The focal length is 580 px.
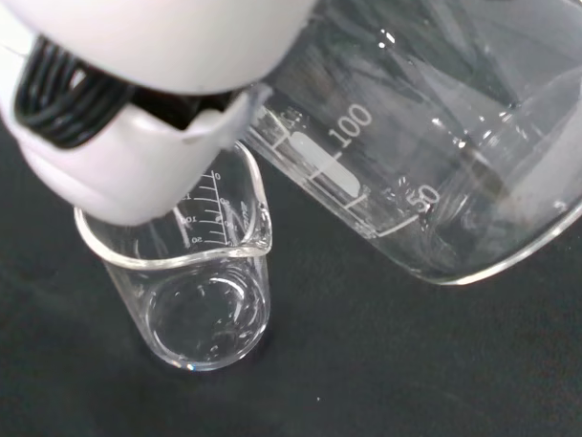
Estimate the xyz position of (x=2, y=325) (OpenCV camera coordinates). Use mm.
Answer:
(-141, 52, 287)

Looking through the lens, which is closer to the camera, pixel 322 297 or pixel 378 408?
pixel 378 408

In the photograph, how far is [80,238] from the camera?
31.7 centimetres

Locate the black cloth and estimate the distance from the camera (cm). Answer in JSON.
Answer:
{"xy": [411, 376], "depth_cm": 26.8}

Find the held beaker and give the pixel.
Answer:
(431, 156)

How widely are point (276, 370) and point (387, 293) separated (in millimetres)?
68

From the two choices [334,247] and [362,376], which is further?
[334,247]

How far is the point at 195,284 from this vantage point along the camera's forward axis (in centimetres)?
29.1

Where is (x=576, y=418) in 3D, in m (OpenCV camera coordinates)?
(0.124, 0.087, 0.256)

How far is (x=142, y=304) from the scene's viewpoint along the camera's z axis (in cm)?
28.0

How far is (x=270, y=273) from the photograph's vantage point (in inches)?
11.85

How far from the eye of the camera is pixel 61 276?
303 millimetres

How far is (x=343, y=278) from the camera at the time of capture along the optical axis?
299mm

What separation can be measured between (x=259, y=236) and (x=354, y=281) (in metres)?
0.101

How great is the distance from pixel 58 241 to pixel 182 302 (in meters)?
0.082

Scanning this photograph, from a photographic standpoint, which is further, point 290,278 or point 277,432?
point 290,278

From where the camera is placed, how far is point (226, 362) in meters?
0.272

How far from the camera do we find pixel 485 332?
0.280m

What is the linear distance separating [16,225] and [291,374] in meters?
0.174
